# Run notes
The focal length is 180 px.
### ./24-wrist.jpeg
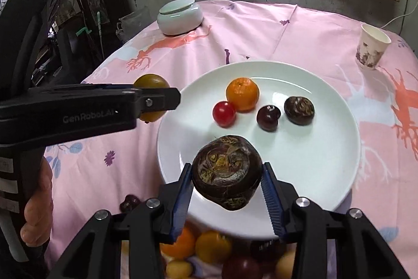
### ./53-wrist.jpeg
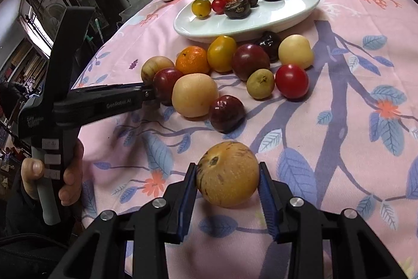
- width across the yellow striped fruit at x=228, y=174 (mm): 37
